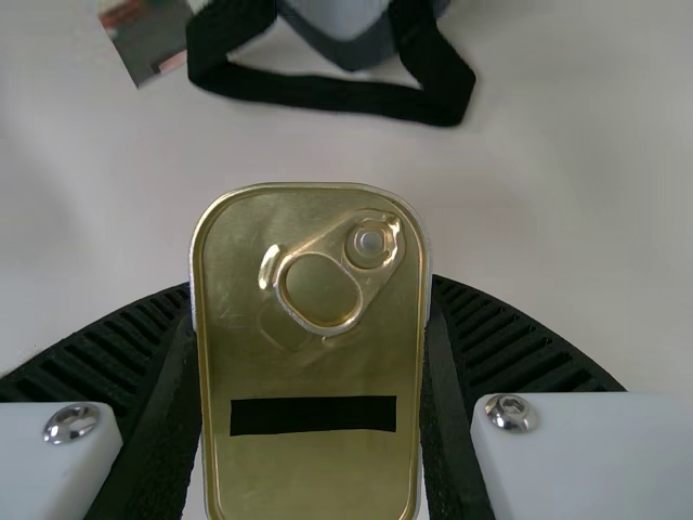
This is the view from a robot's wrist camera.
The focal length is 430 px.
Which is closest to the camera between the black strip near (315, 416) and pixel (507, 235)? Answer in a sentence. Between the black strip near (315, 416) and pixel (507, 235), the one that comes first in depth is the black strip near (315, 416).
Would you say pixel (136, 33) is behind pixel (611, 258), depth-wise, from the camera's view? Yep
From where this photo was taken, how far away is pixel (232, 359)? No need to be exact. Answer in a sentence. The z-distance from the camera to pixel (232, 359) is 0.10 m.
Pixel (191, 330) or pixel (656, 131): which one is nearer the camera? Answer in a sentence. Of pixel (191, 330) and pixel (656, 131), nearest the camera position is pixel (191, 330).
